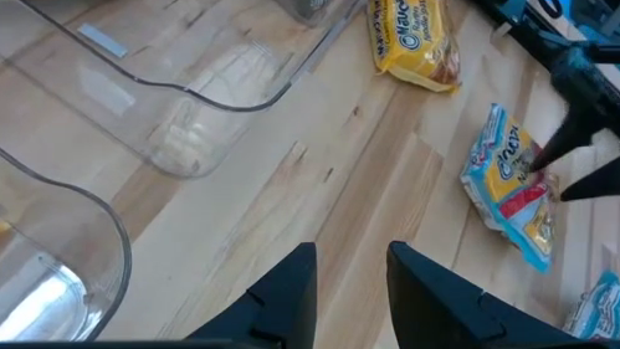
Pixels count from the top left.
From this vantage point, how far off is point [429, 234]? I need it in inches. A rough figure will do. 14 in
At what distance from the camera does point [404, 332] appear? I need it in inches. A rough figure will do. 3 in
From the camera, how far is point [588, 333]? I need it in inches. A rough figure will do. 14 in
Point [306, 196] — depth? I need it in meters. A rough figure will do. 0.31 m
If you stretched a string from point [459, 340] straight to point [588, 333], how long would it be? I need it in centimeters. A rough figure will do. 38 cm
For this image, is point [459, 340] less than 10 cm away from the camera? yes
